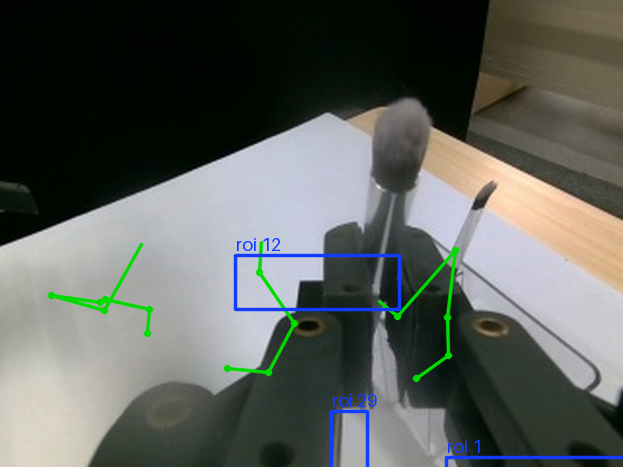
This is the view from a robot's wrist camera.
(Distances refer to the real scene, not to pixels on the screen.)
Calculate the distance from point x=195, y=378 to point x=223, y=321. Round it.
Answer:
0.05 m
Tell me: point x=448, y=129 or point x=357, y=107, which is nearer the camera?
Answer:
point x=357, y=107
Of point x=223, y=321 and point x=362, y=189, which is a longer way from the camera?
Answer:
point x=362, y=189
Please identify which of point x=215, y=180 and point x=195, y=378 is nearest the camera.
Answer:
point x=195, y=378
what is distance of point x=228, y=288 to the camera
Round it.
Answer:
0.39 m
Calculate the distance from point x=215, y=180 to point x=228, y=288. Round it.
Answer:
0.20 m
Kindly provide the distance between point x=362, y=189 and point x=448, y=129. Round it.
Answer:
0.96 m
